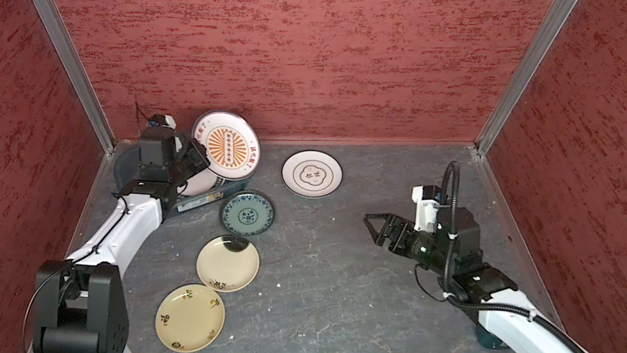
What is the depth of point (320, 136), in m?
1.274
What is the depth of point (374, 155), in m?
1.224
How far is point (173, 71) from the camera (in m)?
1.080
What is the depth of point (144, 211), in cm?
60.6
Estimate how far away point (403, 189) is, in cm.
114.2
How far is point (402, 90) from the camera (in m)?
1.127
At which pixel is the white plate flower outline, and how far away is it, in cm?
(306, 173), 116.4 cm
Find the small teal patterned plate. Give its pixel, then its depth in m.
(244, 213), 1.074 m
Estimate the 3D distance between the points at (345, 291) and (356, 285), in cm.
3.4
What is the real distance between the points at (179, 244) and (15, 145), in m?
0.426
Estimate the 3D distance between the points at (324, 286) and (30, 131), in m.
0.769
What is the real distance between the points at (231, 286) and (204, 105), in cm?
54.6
